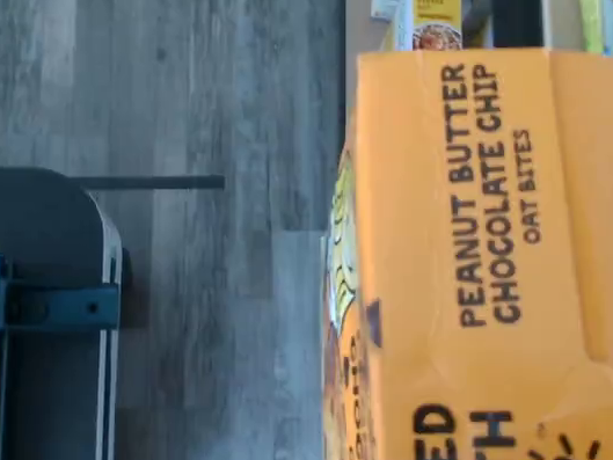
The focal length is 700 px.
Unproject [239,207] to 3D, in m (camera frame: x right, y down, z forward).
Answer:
(-0.098, -0.032, 1.012)

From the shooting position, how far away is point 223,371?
96.1 cm

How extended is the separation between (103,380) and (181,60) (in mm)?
561

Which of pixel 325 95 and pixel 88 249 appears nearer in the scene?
pixel 88 249

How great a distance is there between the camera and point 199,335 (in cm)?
97.0

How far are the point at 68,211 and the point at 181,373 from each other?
0.36m

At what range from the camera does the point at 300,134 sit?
3.415ft

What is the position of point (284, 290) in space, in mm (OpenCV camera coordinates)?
(-31, 86, 991)

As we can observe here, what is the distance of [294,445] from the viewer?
945mm

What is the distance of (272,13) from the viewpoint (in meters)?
1.08

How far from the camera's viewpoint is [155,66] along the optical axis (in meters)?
1.05

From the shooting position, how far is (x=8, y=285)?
2.030 ft

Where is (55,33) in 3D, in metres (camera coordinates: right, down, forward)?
(-0.374, -0.292, 1.057)

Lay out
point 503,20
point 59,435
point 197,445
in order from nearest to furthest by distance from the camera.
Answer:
point 503,20 → point 59,435 → point 197,445

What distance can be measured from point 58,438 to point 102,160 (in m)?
0.48

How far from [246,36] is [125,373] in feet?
1.73

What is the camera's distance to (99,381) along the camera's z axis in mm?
648

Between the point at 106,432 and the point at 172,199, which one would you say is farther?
the point at 172,199

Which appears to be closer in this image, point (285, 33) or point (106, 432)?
point (106, 432)

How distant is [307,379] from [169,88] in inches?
18.55

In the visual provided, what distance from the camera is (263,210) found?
101.3 centimetres

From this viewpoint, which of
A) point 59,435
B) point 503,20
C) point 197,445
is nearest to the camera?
point 503,20

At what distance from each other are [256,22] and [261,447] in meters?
0.62
